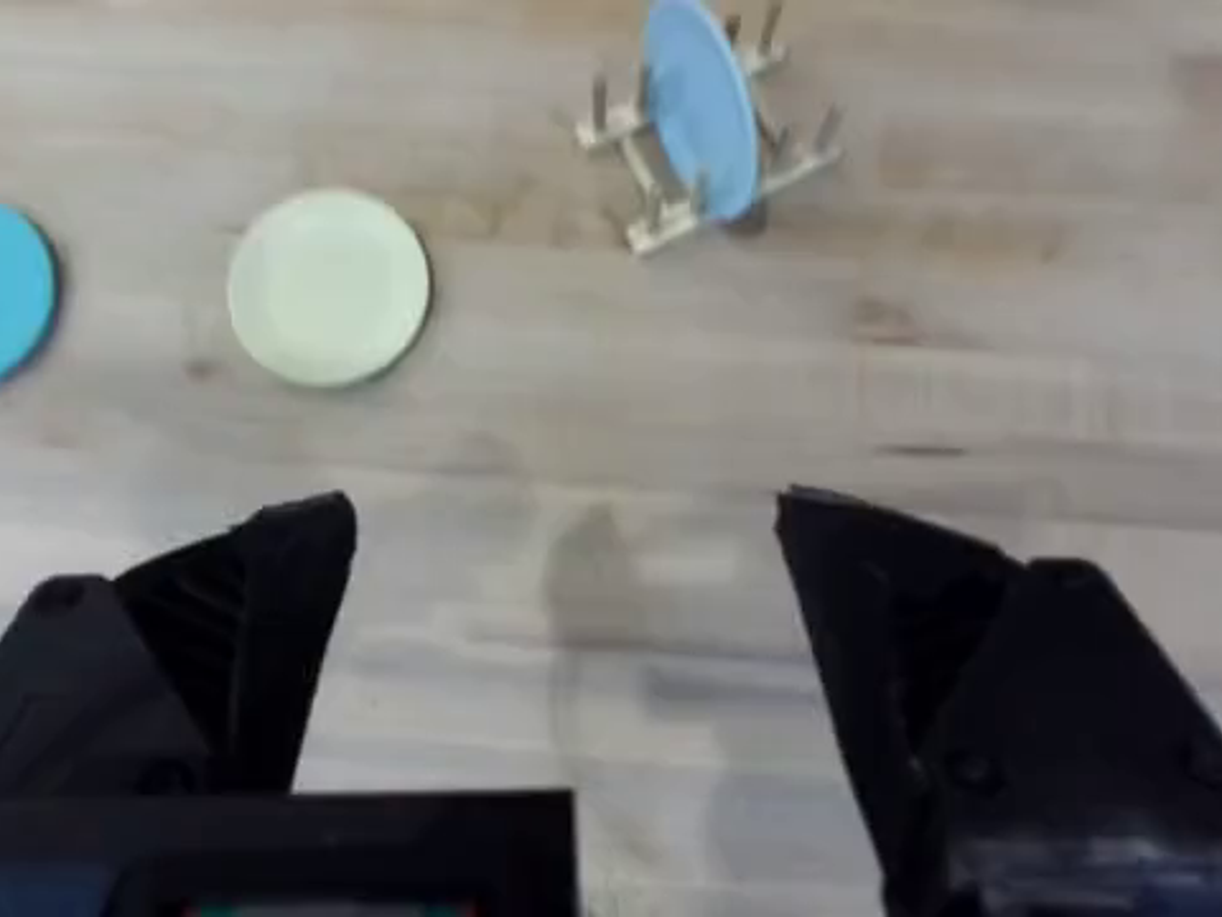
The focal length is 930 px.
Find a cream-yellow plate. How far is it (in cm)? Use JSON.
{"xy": [329, 266], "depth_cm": 53.4}
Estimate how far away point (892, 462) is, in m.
0.507
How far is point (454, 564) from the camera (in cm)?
51.3
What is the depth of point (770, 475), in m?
0.509
